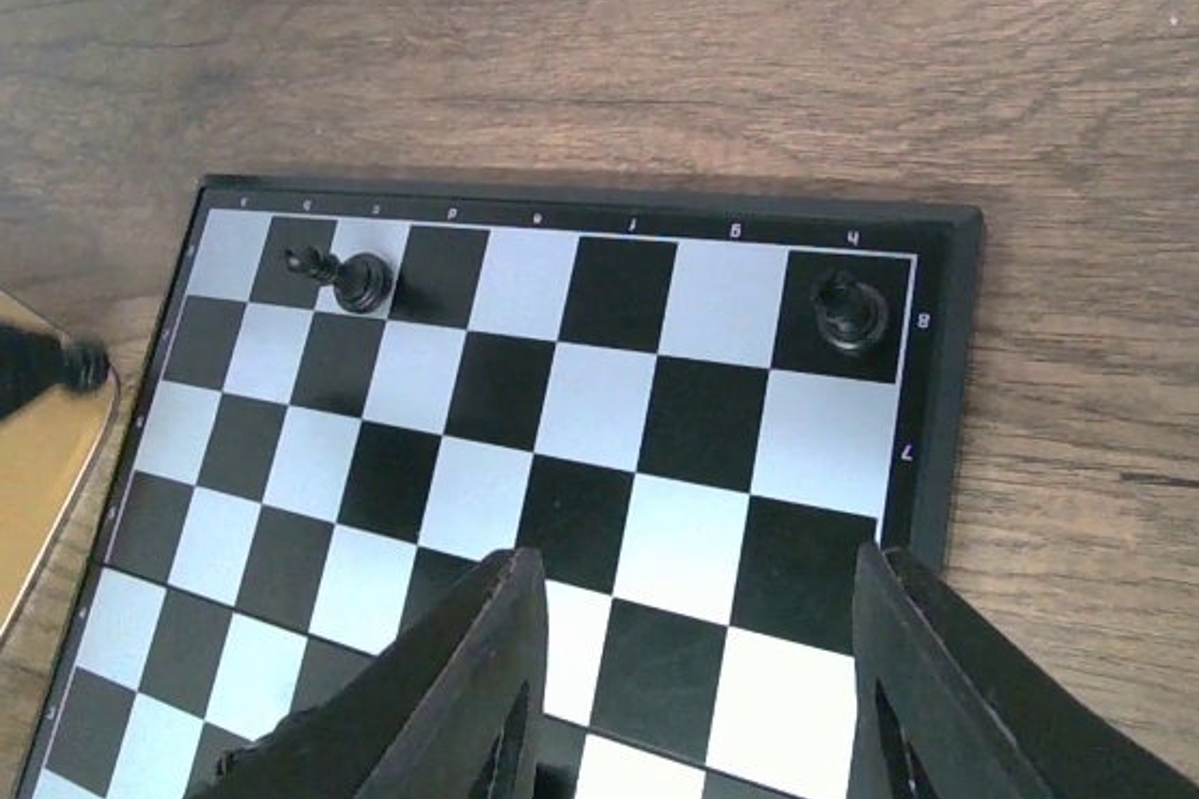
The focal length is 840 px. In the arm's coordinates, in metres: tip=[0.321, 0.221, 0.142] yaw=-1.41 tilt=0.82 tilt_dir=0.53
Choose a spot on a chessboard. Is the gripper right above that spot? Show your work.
Chessboard: pixel (685, 395)
Spot straight below the gripper: (885, 584)
Offset right in the picture ≈ -0.045 m
Offset up in the picture ≈ 0.047 m
Picture right, in the arm's axes = (cos(yaw), sin(yaw)) = (cos(-1.41), sin(-1.41)) = (0.160, -0.987)
Picture up, in the arm's axes = (-sin(yaw), cos(yaw)) = (0.987, 0.160)
Move = offset right × picture right + offset up × picture up = -0.045 × (0.160, -0.987) + 0.047 × (0.987, 0.160) = (0.039, 0.052) m
New position = tip + move = (0.321, 0.221) + (0.039, 0.052) = (0.360, 0.273) m
Length of the move = √(0.039² + 0.052²) = 0.065 m
Lined up (within 0.02 m)? 0.065 ≥ 0.02, so no
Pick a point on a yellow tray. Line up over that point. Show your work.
Yellow tray: pixel (50, 438)
Spot straight below the gripper: (885, 584)
Offset right in the picture ≈ -0.294 m
Offset up in the picture ≈ 0.048 m
Picture right, in the arm's axes = (cos(yaw), sin(yaw)) = (cos(-1.41), sin(-1.41)) = (0.160, -0.987)
Picture up, in the arm's axes = (-sin(yaw), cos(yaw)) = (0.987, 0.160)
Move = offset right × picture right + offset up × picture up = -0.294 × (0.160, -0.987) + 0.048 × (0.987, 0.160) = (0.000, 0.298) m
New position = tip + move = (0.321, 0.221) + (0.000, 0.298) = (0.321, 0.519) m
Length of the move = √(0.000² + 0.298²) = 0.298 m
Already lined up (within 0.02 m)? 0.298 ≥ 0.02, so no
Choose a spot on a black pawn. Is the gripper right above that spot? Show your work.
Black pawn: pixel (853, 313)
Spot straight below the gripper: (885, 584)
Offset right in the picture ≈ 0.004 m
Offset up in the picture ≈ 0.059 m
Picture right, in the arm's axes = (cos(yaw), sin(yaw)) = (cos(-1.41), sin(-1.41)) = (0.160, -0.987)
Picture up, in the arm's axes = (-sin(yaw), cos(yaw)) = (0.987, 0.160)
Move = offset right × picture right + offset up × picture up = 0.004 × (0.160, -0.987) + 0.059 × (0.987, 0.160) = (0.059, 0.005) m
New position = tip + move = (0.321, 0.221) + (0.059, 0.005) = (0.380, 0.226) m
Length of the move = √(0.059² + 0.005²) = 0.059 m
Lined up (within 0.02 m)? 0.059 ≥ 0.02, so no
